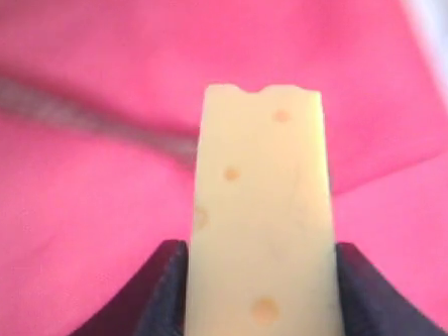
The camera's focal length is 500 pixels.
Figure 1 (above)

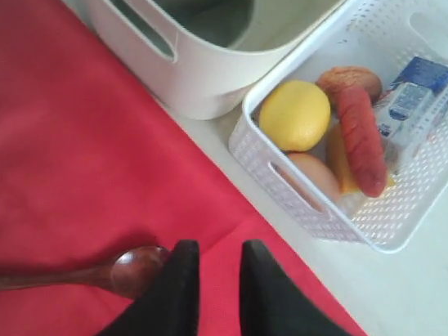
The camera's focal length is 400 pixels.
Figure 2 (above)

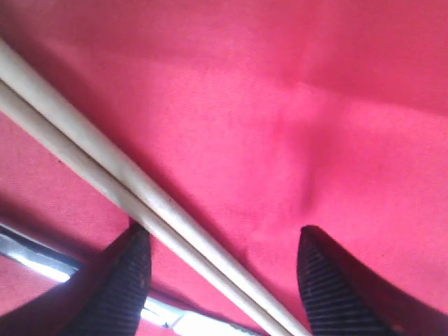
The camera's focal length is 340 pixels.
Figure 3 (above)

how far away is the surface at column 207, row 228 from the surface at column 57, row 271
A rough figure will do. 5 cm.
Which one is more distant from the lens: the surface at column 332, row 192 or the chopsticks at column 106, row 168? The surface at column 332, row 192.
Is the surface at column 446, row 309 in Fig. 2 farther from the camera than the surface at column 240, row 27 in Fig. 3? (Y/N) Y.
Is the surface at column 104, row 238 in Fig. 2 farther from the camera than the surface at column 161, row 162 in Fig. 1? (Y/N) Y.
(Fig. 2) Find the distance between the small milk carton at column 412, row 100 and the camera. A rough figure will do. 35 cm.
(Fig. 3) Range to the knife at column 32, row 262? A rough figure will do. 11 cm.
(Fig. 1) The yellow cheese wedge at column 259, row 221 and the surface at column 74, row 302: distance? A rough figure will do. 14 cm.
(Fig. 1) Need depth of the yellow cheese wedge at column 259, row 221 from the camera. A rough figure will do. 11 cm.
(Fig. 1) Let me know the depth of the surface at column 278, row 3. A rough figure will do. 25 cm.
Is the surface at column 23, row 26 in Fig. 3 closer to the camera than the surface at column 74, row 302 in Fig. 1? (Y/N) Y.
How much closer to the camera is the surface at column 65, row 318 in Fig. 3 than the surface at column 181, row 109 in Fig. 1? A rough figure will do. 17 cm.
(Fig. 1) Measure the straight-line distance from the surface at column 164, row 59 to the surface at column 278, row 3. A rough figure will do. 6 cm.
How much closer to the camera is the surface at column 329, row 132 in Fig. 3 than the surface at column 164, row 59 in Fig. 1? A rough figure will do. 12 cm.
